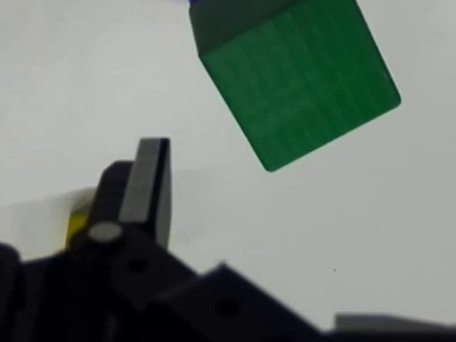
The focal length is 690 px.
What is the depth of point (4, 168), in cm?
43.6
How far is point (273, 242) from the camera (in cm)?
48.2
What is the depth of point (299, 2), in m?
0.203
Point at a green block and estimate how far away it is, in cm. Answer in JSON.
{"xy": [292, 59], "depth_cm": 20.8}
